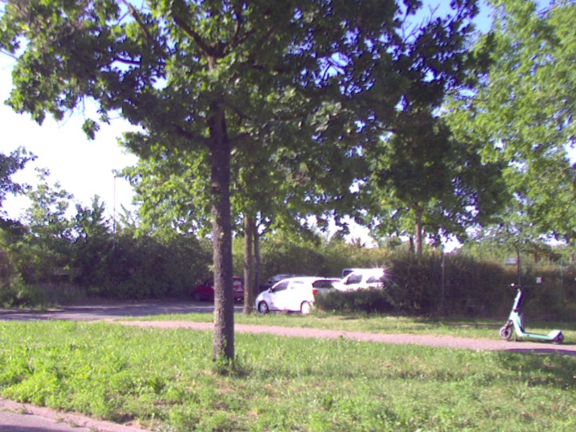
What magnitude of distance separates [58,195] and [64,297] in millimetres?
6112

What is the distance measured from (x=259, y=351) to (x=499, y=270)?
1542 centimetres

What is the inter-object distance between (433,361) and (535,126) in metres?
6.09

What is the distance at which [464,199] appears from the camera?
3305 cm

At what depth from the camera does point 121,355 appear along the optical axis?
11005mm

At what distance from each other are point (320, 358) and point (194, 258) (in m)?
30.0

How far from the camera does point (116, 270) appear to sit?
1460 inches

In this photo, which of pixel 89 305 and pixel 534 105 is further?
pixel 89 305

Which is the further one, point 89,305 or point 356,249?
point 356,249

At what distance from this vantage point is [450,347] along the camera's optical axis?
13.0 meters

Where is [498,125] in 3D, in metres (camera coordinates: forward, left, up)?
(15.80, -4.53, 1.90)

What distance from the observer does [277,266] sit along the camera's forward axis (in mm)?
45389

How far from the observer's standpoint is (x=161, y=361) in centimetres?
1027

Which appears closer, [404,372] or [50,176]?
[404,372]

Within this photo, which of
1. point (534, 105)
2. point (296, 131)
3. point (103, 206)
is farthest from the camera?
point (103, 206)

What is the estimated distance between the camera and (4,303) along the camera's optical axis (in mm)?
29453

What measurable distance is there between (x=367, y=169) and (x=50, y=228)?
2924 centimetres

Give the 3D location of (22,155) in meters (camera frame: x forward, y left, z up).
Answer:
(33.57, 13.80, 3.15)

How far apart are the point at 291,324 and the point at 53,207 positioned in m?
22.6

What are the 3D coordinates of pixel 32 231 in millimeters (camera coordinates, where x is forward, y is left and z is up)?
(36335, 14397, -768)

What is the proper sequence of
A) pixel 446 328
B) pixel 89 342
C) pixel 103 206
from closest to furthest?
1. pixel 89 342
2. pixel 446 328
3. pixel 103 206

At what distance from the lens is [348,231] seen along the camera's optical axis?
19831mm

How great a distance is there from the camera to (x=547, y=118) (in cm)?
1501
